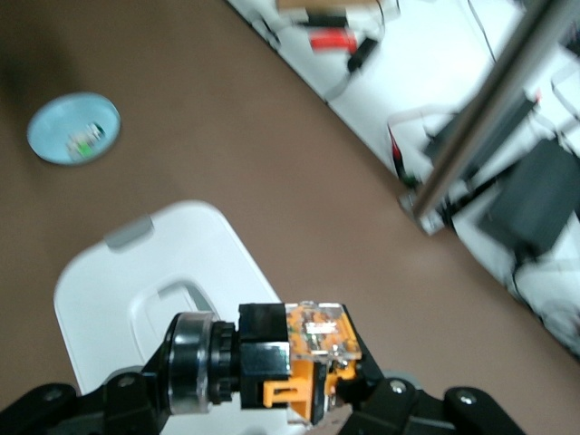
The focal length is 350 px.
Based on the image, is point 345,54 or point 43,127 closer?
point 43,127

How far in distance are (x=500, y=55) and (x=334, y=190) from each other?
37.3 cm

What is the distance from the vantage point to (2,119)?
774mm

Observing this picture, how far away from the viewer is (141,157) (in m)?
0.727

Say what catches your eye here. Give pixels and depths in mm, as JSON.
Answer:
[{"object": "grey recessed handle", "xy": [192, 292], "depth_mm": 434}, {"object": "blue plate", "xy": [54, 136], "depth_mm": 736}, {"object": "orange switch", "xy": [308, 381], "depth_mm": 116}]

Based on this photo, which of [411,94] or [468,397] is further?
[411,94]

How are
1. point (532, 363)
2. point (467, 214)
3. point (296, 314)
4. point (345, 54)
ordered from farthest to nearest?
point (345, 54) → point (467, 214) → point (532, 363) → point (296, 314)

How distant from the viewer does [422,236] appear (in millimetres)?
642

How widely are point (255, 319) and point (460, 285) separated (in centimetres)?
56.2

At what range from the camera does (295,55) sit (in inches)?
34.67

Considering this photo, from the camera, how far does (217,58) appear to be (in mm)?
873

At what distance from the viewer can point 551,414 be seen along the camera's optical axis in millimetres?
509

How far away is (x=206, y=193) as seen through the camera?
0.685 meters

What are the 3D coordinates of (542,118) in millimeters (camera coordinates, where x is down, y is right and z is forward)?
(-227, 560, 779)

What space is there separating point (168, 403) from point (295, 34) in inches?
38.32

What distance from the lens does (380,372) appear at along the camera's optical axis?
0.121 m

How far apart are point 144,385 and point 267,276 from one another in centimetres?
49.4

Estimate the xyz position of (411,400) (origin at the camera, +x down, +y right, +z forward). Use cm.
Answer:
(5.4, 3.6, 10.4)
